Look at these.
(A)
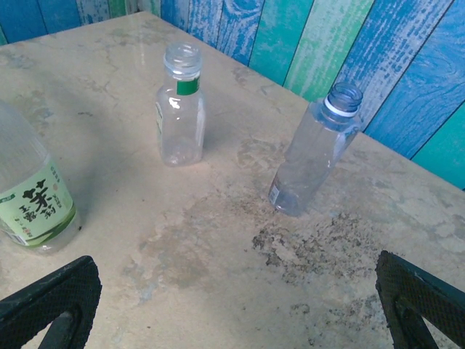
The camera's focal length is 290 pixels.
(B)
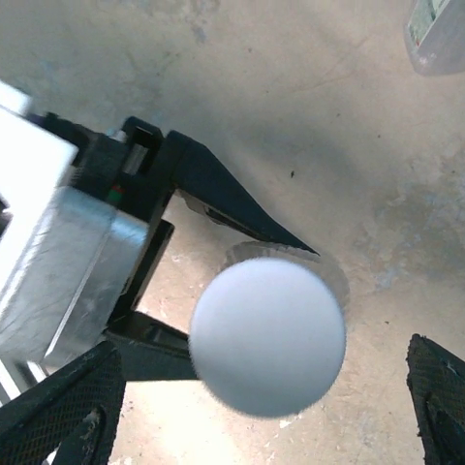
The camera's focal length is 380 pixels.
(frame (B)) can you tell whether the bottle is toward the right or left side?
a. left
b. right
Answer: b. right
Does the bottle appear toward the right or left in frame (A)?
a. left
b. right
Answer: b. right
